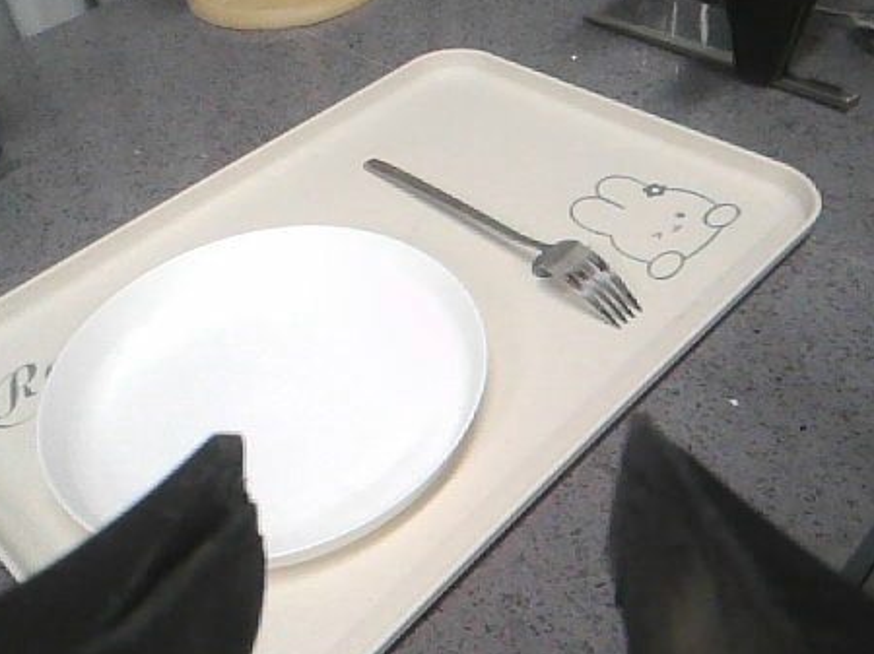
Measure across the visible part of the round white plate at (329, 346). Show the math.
Actual size: about 18.1 cm
Edge pixels: (64, 348), (467, 426)
Apparent size = sqrt((467 - 64)^2 + (426 - 348)^2) = 410 px
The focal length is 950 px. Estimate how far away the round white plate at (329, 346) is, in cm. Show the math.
Depth = focal length * actual size / apparent size = 950 * 18.1 / 410 = 41.9 cm
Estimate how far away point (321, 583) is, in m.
0.339
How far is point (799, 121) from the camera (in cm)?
51.4
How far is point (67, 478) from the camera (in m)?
0.367
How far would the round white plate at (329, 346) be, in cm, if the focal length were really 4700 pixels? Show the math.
Depth = focal length * actual size / apparent size = 4700 * 18.1 / 410 = 207.5 cm
